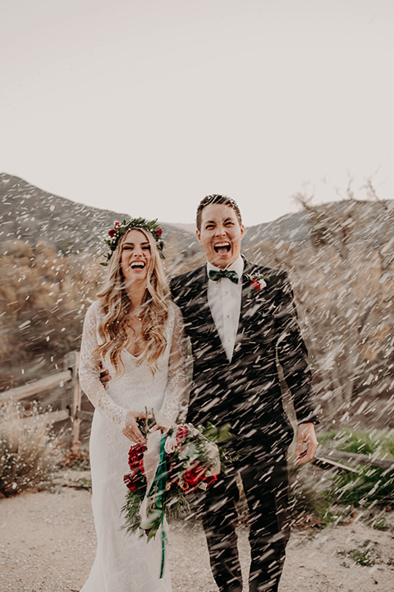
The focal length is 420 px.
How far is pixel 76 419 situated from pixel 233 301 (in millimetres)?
4020

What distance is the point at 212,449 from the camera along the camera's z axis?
176 cm

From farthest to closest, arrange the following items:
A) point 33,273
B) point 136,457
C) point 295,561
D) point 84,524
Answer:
point 33,273, point 84,524, point 295,561, point 136,457

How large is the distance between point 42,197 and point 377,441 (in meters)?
7.18

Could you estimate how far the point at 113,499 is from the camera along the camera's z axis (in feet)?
6.75

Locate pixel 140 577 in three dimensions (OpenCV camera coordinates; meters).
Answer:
(-0.27, 1.35, 2.00)

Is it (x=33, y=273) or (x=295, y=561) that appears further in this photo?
(x=33, y=273)

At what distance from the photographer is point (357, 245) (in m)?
5.26

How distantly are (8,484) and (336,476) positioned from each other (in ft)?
10.3

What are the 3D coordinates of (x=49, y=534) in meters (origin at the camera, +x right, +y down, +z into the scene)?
(-1.28, 2.07, 3.61)

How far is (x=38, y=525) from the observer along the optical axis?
3.73 meters

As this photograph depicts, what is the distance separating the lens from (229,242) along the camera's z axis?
6.68 ft

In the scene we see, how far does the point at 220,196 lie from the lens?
2.05m

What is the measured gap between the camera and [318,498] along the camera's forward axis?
3.48m

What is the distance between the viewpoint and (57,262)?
646 cm

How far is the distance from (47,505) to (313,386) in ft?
10.8

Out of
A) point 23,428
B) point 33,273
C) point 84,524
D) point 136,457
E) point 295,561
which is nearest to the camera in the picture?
point 136,457

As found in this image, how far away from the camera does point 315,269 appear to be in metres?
5.27

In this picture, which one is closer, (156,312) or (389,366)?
(156,312)

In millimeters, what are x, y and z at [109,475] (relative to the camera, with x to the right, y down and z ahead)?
(-434, 889, 2064)

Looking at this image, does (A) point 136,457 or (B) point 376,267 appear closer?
(A) point 136,457

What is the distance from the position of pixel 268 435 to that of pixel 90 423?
4.42 metres

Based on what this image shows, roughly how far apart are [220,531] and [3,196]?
8.08 meters
